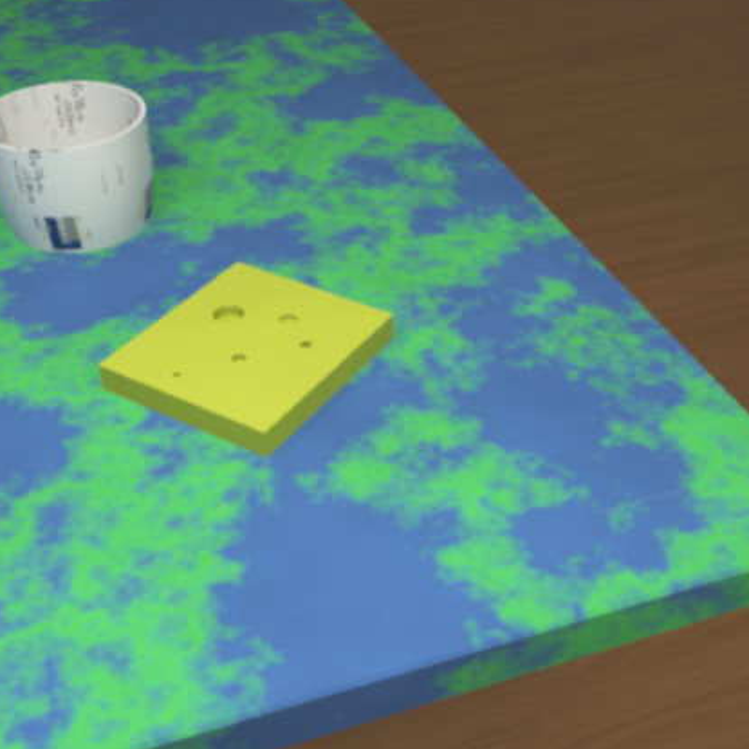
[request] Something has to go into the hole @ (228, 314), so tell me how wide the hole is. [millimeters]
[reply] 18
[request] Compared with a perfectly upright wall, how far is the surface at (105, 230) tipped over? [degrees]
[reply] 9
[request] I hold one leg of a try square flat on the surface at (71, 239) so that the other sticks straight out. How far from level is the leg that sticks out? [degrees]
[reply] 10
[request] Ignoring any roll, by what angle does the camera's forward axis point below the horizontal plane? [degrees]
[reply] 37
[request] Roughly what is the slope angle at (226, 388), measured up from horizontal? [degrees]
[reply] 0
